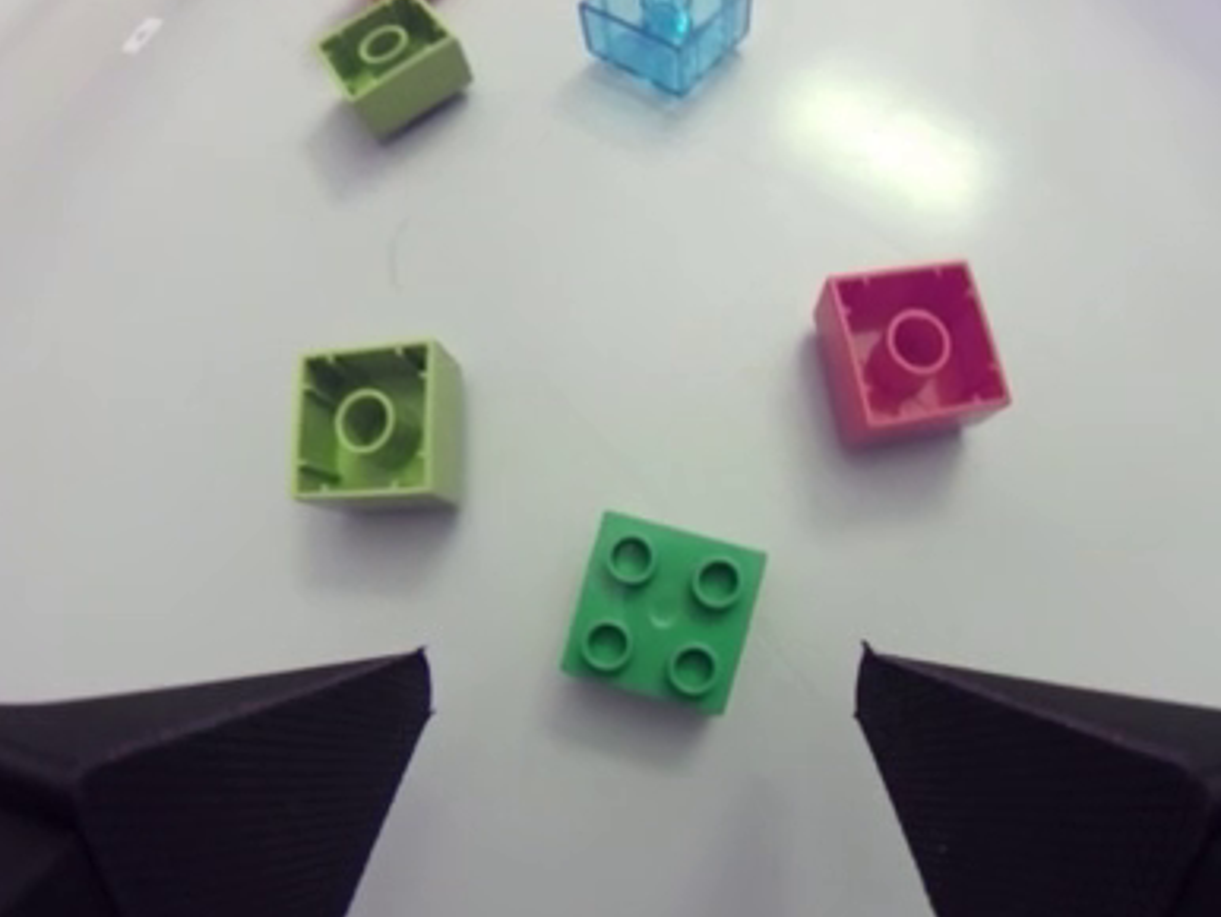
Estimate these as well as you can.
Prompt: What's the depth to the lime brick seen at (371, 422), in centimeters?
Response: Roughly 14.4 centimeters.

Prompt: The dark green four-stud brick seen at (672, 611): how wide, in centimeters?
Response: About 3.1 centimeters.

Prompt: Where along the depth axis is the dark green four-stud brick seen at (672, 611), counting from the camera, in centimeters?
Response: It's about 12.9 centimeters away.

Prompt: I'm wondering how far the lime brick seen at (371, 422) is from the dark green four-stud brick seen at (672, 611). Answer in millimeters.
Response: Roughly 74 millimeters.

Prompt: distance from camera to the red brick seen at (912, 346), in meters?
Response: 0.137 meters, roughly.

